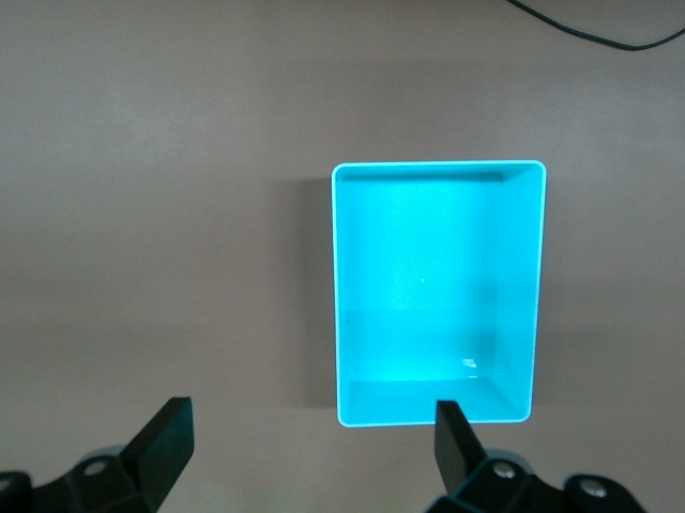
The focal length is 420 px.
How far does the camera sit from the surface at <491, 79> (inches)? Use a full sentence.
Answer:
From where the picture was taken, the surface at <491, 79> is about 20.6 in away.
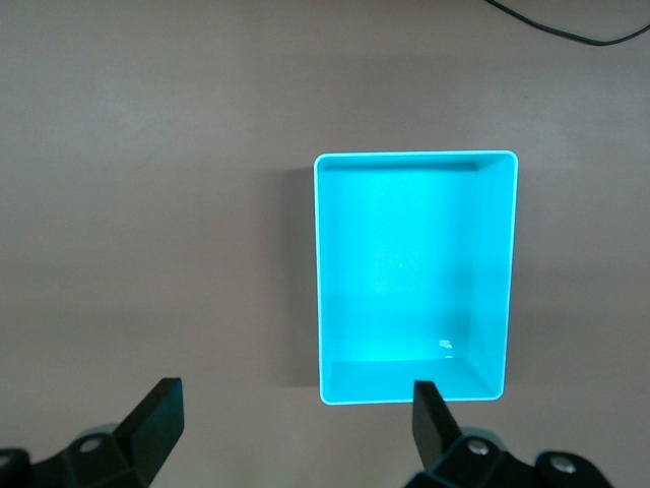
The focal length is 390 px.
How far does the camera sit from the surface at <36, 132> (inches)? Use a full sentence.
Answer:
From where the picture was taken, the surface at <36, 132> is about 20.8 in away.
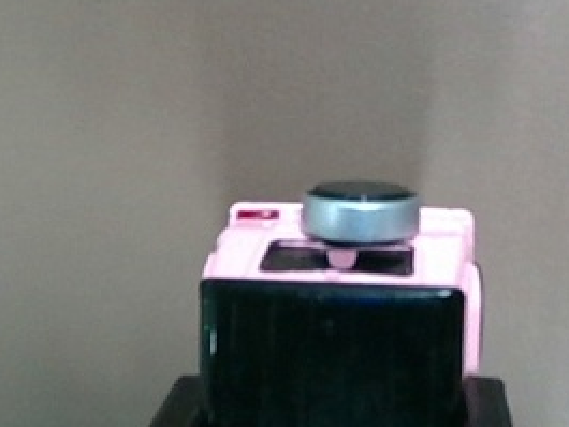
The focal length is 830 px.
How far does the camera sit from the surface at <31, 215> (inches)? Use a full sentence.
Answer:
From where the picture was taken, the surface at <31, 215> is about 8.5 in away.
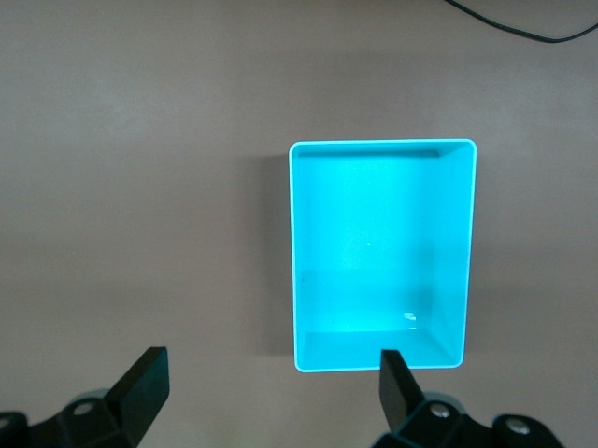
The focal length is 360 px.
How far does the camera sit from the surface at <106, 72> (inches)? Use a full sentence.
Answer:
From where the picture was taken, the surface at <106, 72> is about 20.4 in away.
